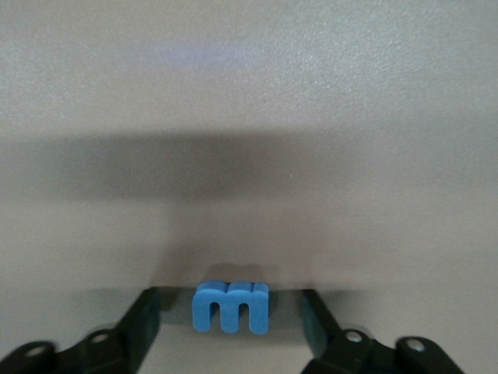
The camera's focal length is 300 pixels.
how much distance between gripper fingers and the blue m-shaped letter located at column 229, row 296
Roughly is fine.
3 cm
